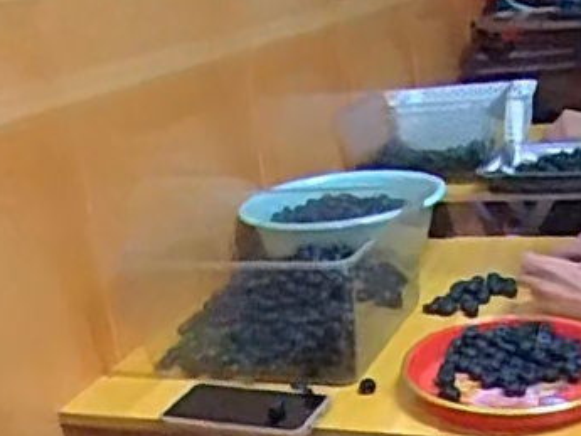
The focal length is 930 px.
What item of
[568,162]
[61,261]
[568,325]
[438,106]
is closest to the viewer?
[568,325]

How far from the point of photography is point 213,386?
97.9 centimetres

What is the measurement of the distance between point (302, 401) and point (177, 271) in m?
0.263

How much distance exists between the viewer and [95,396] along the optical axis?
1.012 meters

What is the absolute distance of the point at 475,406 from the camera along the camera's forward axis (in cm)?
85.9

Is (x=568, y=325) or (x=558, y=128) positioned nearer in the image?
(x=568, y=325)

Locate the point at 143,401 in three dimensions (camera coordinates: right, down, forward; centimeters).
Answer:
(-15.1, 19.0, 97.9)

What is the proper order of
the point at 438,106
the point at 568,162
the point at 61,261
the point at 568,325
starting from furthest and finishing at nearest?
the point at 438,106, the point at 568,162, the point at 61,261, the point at 568,325

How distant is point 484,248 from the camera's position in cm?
123.3

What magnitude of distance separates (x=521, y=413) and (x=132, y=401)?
0.402m

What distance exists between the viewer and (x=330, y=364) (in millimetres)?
958

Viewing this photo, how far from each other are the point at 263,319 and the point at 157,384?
0.435 ft

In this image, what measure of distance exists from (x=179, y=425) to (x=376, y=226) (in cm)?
37.1

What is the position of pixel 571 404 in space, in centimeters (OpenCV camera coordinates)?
(25.3, 16.9, 83.1)

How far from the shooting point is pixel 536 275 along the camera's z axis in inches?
39.42

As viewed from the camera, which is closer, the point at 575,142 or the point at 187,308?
the point at 187,308

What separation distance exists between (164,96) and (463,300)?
651 millimetres

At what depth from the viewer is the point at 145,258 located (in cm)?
110.2

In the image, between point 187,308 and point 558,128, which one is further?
point 558,128

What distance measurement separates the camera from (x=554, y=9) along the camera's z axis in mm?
1649

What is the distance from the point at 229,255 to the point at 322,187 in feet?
0.510

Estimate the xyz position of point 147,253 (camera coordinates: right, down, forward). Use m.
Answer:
(-0.170, 0.042, 1.120)

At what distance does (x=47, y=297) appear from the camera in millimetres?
1018
